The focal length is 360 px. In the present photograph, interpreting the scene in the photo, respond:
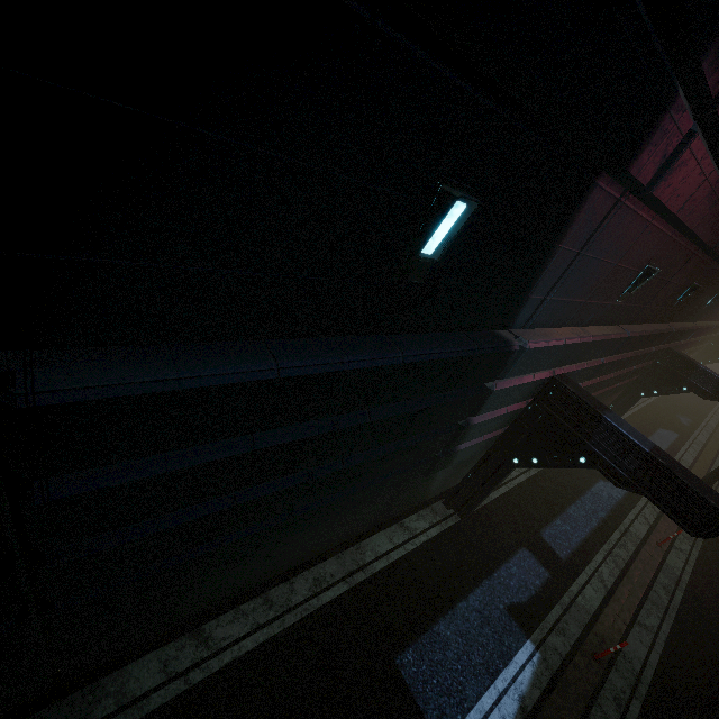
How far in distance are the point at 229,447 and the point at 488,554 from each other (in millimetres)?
8950

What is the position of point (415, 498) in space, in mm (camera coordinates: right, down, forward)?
(1436, 3582, 9281)

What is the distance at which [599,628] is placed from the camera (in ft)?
29.8

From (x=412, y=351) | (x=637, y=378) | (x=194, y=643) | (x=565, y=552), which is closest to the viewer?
(x=412, y=351)

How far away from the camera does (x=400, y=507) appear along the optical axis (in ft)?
29.7

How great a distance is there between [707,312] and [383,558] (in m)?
19.1

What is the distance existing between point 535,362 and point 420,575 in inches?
222

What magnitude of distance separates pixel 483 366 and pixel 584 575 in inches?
359

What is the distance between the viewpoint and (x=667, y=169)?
436 centimetres

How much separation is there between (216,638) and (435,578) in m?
4.87

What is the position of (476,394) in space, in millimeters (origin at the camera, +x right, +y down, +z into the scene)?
(1944, 586, 5953)

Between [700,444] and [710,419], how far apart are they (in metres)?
6.97

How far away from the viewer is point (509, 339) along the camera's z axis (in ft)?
18.2

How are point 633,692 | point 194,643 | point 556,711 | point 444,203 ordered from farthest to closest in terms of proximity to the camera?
point 633,692
point 556,711
point 194,643
point 444,203

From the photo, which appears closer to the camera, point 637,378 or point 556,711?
point 556,711

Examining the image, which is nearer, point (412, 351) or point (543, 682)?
point (412, 351)

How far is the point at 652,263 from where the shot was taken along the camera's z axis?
7156 mm

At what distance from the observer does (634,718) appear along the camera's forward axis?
770cm

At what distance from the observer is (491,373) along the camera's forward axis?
566 centimetres

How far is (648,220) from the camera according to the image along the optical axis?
5.65m

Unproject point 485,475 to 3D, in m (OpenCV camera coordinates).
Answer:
(3.33, 3.06, 9.47)

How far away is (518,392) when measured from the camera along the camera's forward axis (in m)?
7.25

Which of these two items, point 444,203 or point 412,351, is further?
point 412,351
